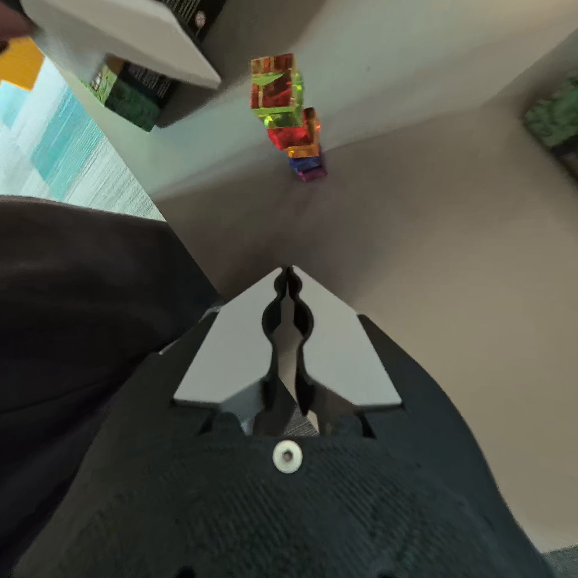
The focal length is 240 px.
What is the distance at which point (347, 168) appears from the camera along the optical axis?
23.8 centimetres

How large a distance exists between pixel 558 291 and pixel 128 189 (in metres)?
1.487

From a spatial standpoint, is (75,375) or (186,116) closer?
(75,375)

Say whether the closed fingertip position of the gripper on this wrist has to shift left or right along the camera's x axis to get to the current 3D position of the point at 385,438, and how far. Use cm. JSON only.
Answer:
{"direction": "right", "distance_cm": 2.3}

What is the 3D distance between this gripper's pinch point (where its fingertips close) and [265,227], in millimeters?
134

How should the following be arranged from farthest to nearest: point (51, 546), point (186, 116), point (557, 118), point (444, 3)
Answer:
point (186, 116), point (444, 3), point (557, 118), point (51, 546)

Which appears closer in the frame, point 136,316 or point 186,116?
point 136,316

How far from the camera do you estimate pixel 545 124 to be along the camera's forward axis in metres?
0.178

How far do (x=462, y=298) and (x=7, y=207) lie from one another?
41.7 centimetres

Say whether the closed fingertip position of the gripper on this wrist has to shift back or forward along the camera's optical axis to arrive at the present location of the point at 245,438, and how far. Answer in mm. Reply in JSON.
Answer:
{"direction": "back", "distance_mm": 99}

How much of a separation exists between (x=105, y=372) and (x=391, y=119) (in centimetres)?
32.6

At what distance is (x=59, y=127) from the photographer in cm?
124.9

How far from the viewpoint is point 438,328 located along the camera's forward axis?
233 millimetres

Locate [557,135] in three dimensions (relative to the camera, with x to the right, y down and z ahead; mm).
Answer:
(194, -111, 175)

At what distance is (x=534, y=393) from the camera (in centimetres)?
21.6

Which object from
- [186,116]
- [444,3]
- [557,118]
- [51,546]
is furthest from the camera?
[186,116]

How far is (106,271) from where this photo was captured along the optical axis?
0.237 meters

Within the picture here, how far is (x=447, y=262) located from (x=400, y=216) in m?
0.060

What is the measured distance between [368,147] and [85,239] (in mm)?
293

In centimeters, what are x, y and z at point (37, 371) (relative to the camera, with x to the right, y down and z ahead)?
(-17.1, 5.6, 16.5)

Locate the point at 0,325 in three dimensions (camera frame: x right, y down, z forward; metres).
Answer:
(-0.190, 0.024, 0.160)

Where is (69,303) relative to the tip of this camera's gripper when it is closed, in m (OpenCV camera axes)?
(-0.179, 0.027, 0.044)

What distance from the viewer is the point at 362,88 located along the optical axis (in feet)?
0.737

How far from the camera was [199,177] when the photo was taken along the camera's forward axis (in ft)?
0.943

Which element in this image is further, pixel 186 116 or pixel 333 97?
pixel 186 116

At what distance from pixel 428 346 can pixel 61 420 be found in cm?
30.5

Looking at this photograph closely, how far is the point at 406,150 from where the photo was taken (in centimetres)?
22.1
